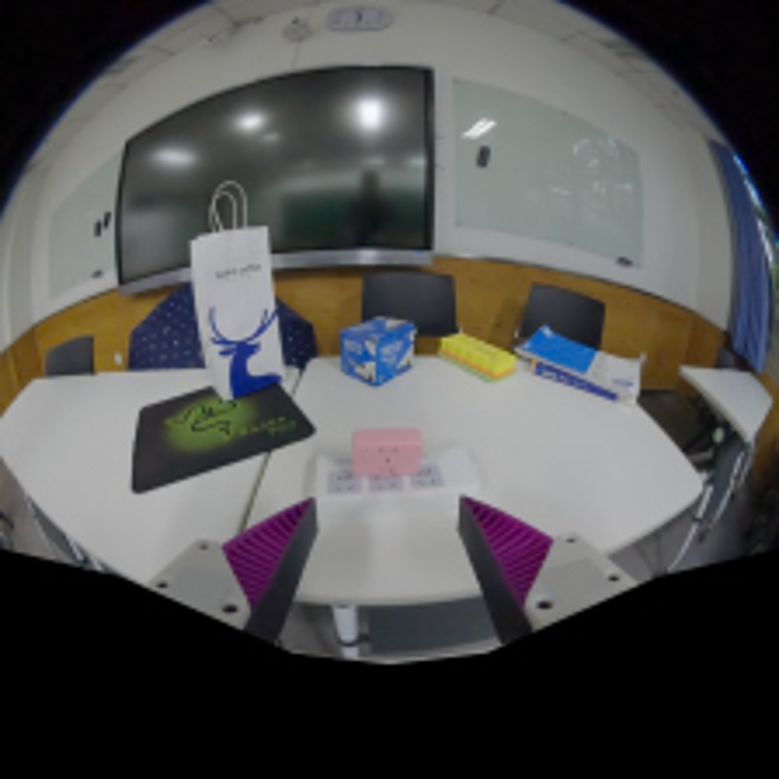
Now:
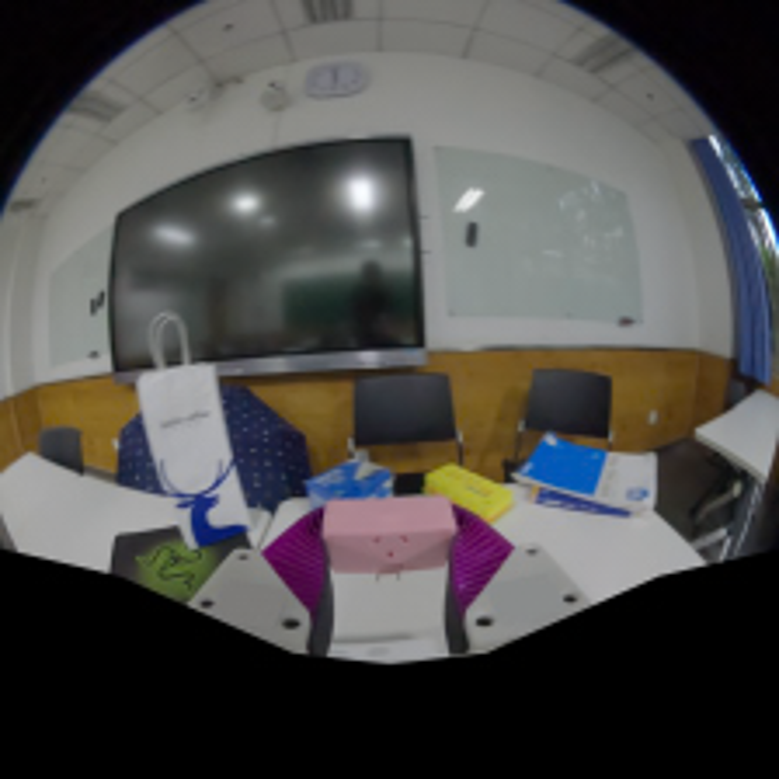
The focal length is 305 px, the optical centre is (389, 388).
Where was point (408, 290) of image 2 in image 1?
[418, 199]
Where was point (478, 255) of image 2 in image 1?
[487, 176]
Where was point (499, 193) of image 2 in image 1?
[512, 126]
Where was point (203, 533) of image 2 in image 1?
[241, 382]
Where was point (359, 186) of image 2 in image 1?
[376, 107]
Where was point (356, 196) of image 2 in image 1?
[372, 115]
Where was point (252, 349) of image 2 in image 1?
hidden
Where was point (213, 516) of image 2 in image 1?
[252, 364]
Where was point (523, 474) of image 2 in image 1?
[524, 349]
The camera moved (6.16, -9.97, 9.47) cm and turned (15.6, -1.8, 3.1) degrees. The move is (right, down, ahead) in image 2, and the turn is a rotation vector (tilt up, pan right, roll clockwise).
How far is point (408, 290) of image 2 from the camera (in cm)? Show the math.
Same point in image 1: (418, 199)
Lens distortion: too large to triangulate
Depth ≈ 133.9 cm
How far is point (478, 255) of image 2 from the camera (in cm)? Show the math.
Same point in image 1: (487, 176)
Lens distortion: too large to triangulate
Depth ≈ 140.7 cm
